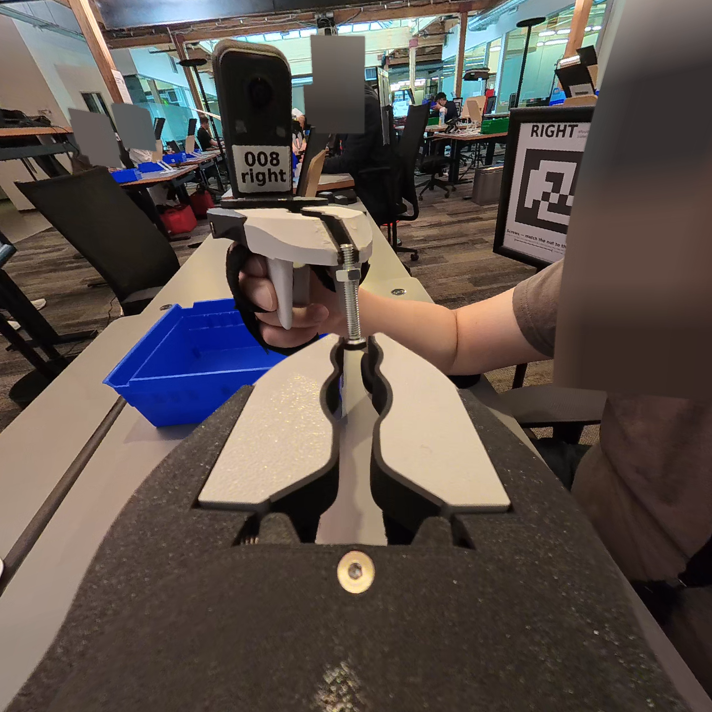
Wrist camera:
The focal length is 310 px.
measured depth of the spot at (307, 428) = 81 millimetres
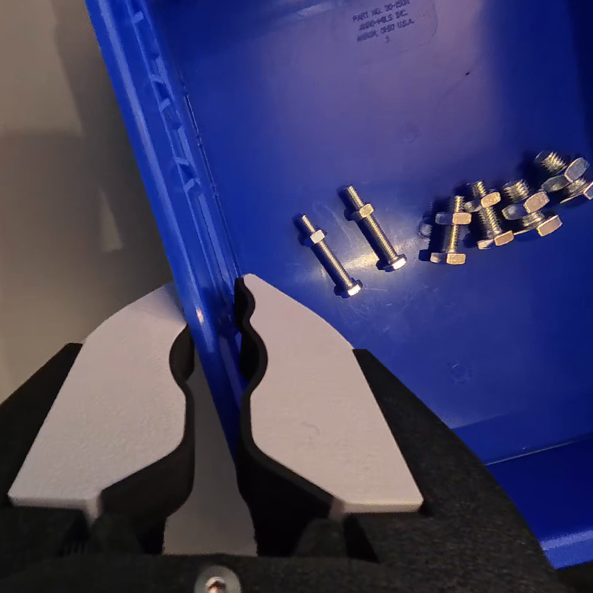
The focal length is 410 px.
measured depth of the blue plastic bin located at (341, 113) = 193 millimetres
